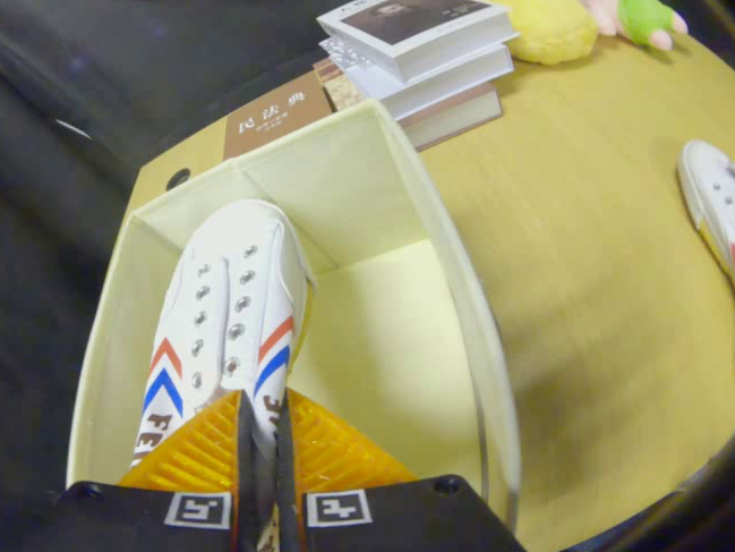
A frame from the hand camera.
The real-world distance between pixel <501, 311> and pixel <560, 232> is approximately 9.3 cm.
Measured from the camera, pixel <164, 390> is 14.5 cm away.
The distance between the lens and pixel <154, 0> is 47.3 cm.
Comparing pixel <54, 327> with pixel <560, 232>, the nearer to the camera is pixel <560, 232>.
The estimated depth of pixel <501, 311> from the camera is 27.3 cm.
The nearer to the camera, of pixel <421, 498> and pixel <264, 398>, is pixel <421, 498>.
